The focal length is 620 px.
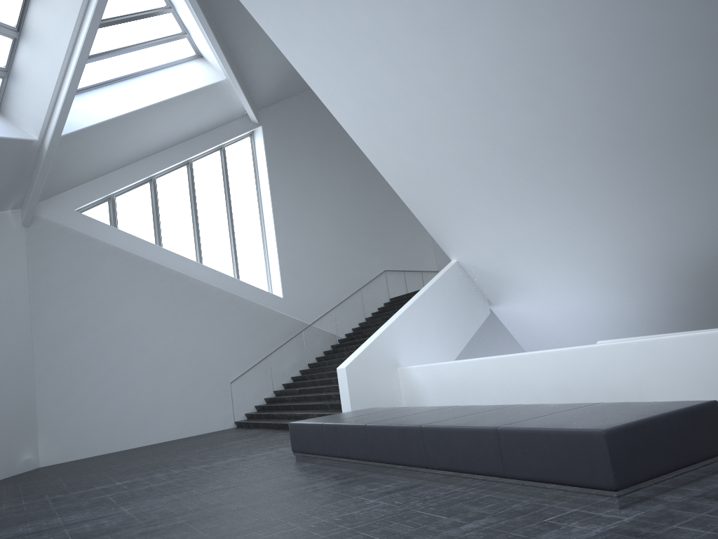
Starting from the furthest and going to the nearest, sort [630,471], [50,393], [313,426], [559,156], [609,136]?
[50,393] > [559,156] > [609,136] > [313,426] > [630,471]

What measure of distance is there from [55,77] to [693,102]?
37.9 feet

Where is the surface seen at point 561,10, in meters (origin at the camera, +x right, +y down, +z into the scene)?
(2.64, -3.36, 8.08)

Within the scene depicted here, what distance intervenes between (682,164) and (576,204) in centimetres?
255

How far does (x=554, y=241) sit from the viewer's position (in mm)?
13255

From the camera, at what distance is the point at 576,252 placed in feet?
43.1

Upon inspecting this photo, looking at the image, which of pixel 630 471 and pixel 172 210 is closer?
pixel 630 471

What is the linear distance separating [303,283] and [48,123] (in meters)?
9.59

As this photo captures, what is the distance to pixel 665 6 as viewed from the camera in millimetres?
7217

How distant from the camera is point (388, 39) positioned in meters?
10.6

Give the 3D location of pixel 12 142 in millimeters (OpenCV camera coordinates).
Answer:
(-7005, -2557, 12562)

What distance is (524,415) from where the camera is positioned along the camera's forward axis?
6.07 m

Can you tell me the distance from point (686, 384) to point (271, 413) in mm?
10884

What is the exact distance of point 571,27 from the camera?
27.0 feet

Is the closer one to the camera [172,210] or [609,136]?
[609,136]

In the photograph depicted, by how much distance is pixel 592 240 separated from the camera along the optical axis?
1237 cm

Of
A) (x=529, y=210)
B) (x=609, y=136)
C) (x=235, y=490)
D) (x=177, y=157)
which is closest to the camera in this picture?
(x=235, y=490)

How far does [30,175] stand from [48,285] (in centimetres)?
266

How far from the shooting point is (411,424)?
21.9 ft

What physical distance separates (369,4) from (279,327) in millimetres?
11670

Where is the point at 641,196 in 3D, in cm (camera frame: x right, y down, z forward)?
(471, -121, 1038)

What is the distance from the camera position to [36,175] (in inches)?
547

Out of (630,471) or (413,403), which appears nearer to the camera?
(630,471)
